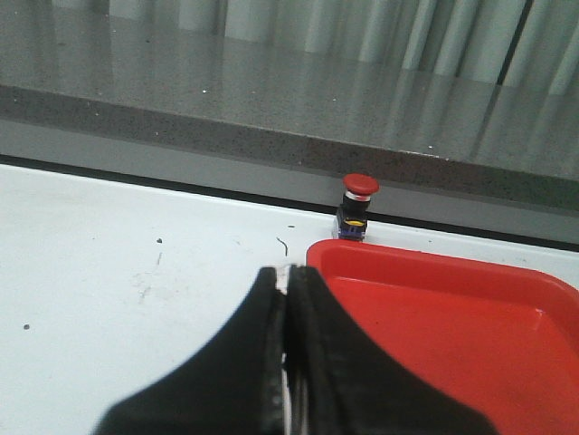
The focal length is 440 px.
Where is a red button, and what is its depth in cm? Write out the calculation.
Position in the image: (360, 185)
Opposite edges: (342, 181), (378, 187)
Apparent span = √((378 - 342)² + (187 - 181)²) = 36 px
Actual span ≈ 3.7 cm
Distance = focal length × actual span / apparent span = 440 × 3.7 / 36 = 45.2 cm
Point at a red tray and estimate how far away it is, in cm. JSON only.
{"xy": [487, 331], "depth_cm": 39.8}
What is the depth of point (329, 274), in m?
0.427
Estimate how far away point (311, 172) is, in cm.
53.2
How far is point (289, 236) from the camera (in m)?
0.494
